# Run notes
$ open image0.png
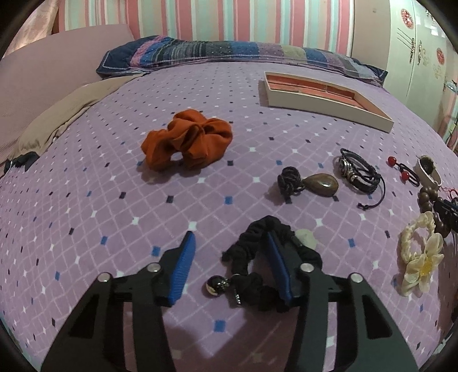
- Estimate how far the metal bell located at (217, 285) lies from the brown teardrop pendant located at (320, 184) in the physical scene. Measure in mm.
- approximately 128 millimetres
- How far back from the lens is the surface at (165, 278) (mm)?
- approximately 68 millimetres
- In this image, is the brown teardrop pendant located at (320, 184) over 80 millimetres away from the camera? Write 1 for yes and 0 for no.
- 1
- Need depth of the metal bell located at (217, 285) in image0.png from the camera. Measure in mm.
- approximately 96 millimetres
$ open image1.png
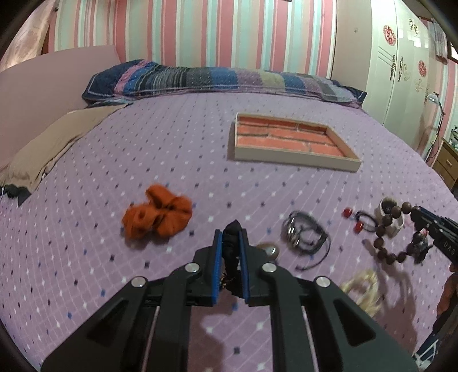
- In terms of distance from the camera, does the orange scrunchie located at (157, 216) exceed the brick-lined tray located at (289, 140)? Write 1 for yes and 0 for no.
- 0
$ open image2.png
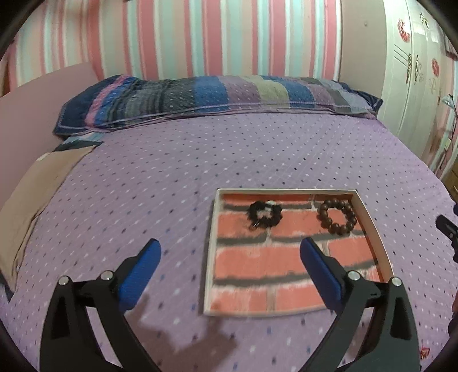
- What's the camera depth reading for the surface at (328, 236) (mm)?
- approximately 298 millimetres
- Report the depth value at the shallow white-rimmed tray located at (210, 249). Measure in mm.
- approximately 259 millimetres
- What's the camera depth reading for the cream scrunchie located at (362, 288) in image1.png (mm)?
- approximately 156 millimetres
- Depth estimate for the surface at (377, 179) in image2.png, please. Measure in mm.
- approximately 419 millimetres
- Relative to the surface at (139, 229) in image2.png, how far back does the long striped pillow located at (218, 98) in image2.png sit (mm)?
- approximately 457 millimetres
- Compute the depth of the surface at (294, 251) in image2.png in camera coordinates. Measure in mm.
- approximately 282 millimetres
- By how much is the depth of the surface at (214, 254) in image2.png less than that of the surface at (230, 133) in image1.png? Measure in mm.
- 208 millimetres
